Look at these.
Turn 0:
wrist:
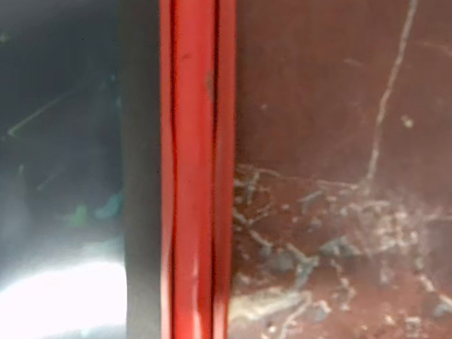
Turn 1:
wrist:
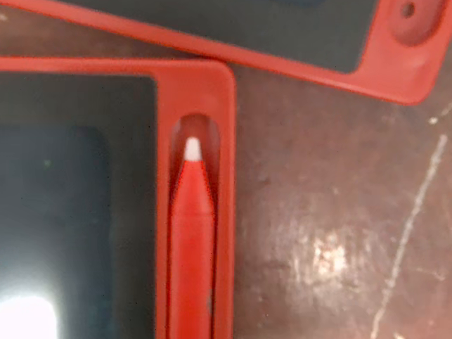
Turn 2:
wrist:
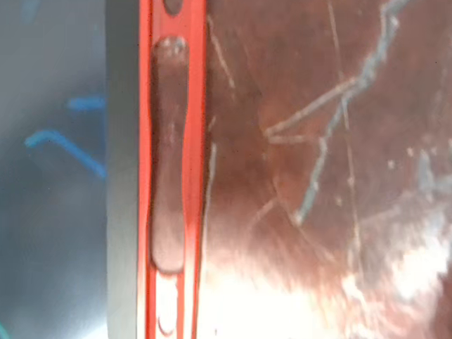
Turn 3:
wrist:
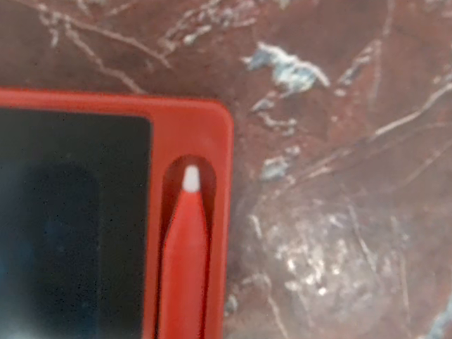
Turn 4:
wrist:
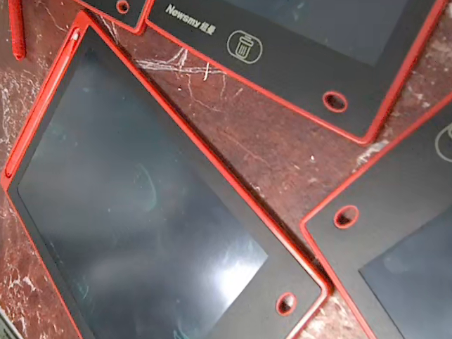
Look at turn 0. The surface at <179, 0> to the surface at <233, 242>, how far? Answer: 55 mm
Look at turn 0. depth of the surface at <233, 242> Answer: 119 mm
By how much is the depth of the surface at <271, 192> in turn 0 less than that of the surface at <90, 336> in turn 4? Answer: 177 mm
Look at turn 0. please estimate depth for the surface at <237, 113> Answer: 109 mm
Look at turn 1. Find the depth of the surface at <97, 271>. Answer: 99 mm
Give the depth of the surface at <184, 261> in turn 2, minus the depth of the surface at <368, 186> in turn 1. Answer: 29 mm
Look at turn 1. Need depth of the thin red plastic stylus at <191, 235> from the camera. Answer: 98 mm
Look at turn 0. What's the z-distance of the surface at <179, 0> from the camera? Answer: 97 mm
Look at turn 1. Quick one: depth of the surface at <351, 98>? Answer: 99 mm
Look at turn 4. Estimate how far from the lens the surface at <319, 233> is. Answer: 212 mm
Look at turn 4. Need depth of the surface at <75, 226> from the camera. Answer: 300 mm
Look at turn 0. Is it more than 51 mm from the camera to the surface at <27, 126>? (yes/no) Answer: yes
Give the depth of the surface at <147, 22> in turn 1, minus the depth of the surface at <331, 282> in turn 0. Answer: -36 mm
